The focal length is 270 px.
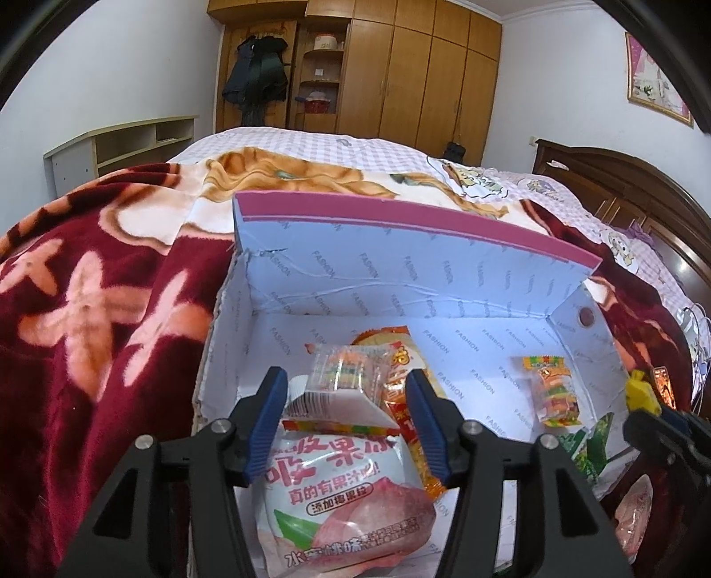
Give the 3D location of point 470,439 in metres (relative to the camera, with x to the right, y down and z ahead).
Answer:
(0.039, 0.041, 0.069)

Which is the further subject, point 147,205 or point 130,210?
point 147,205

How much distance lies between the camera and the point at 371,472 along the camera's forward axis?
0.304ft

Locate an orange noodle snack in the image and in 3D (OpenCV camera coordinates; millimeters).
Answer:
(402,351), at (33, 27, 147)

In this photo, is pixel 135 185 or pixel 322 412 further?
pixel 135 185

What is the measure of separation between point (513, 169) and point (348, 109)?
1664 millimetres

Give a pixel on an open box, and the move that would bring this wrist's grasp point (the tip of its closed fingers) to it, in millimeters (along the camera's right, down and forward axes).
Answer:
(356, 276), offset (8, -51, 36)

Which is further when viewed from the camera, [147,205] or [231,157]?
[231,157]

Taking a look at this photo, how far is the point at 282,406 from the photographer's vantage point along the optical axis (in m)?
0.107

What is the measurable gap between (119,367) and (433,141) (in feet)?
9.802

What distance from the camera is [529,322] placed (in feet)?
0.695

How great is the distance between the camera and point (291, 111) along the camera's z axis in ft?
7.981

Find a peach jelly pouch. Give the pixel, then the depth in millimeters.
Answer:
[342,489], 87 millimeters

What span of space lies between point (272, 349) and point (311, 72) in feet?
10.748

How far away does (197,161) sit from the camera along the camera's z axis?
21.60 inches

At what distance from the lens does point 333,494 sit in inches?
3.35

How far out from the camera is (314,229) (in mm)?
136

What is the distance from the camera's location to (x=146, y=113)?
119.9cm

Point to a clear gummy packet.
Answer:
(553, 391)

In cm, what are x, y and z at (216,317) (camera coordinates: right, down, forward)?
(-5.7, 0.6, 11.2)

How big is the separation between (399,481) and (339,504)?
2.6cm
